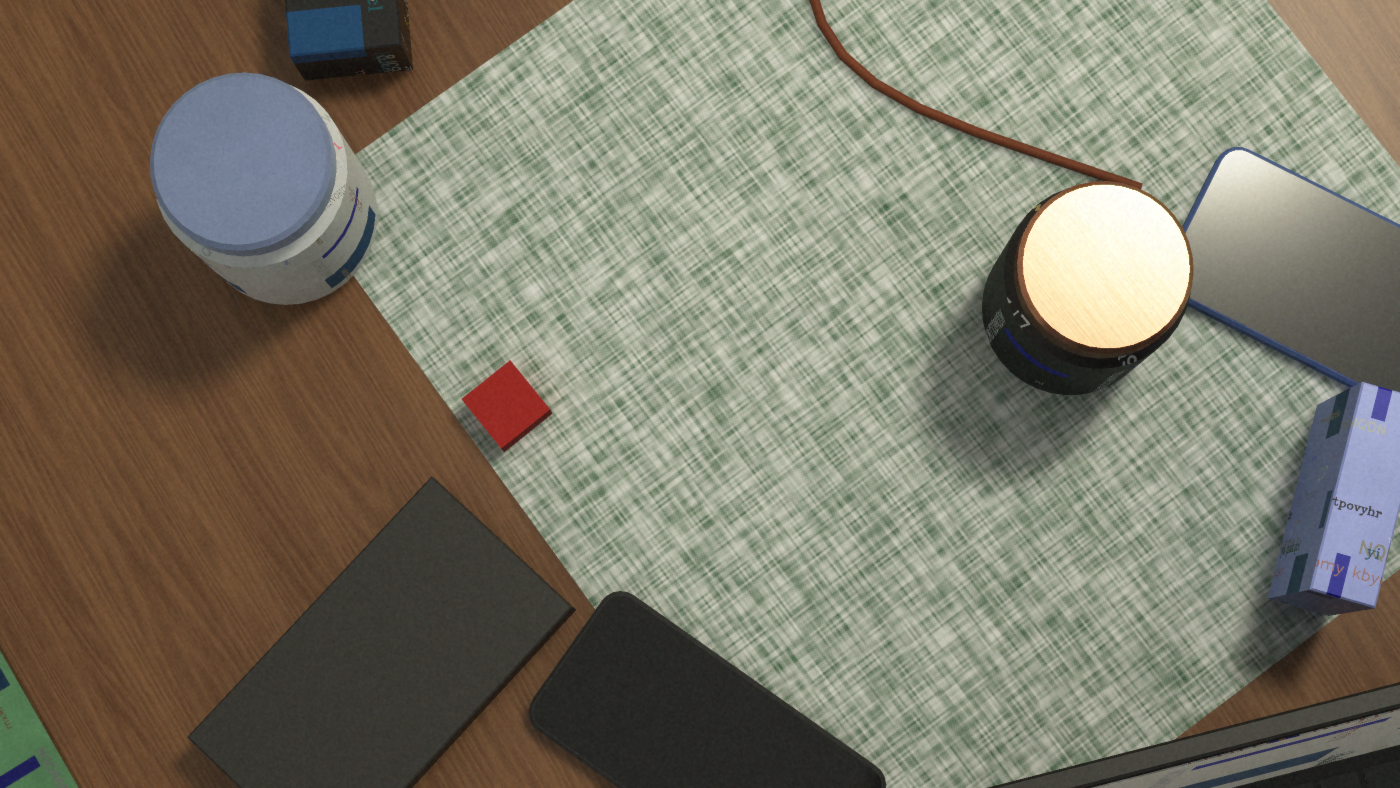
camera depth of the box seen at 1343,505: 91.1 centimeters
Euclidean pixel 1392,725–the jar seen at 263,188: 47.3 centimeters
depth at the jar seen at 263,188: 89.2 centimeters
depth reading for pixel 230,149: 89.5 centimeters
